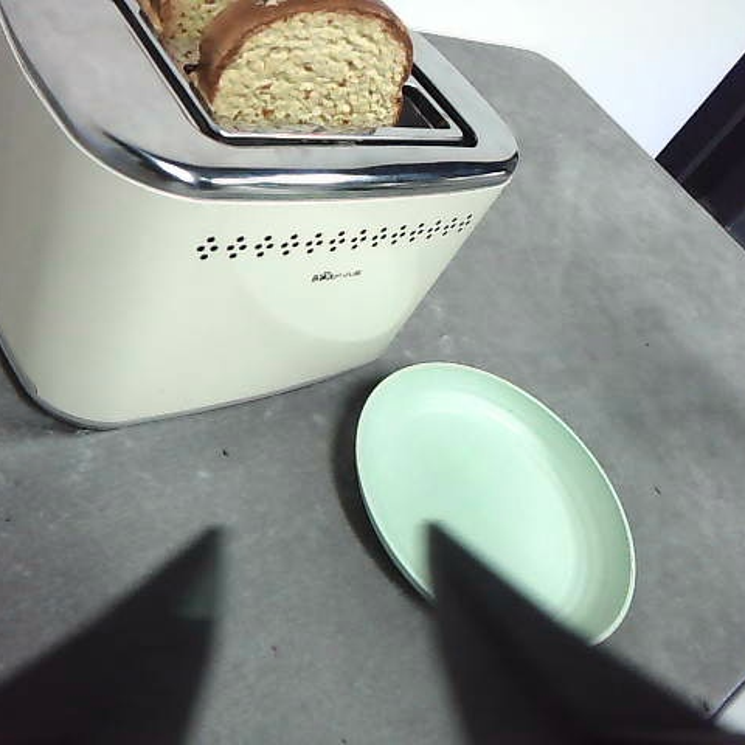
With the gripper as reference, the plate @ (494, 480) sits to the right.
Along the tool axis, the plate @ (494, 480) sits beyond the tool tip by 32.3cm.
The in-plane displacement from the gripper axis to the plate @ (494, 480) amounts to 11.5cm to the right and 16.7cm down.
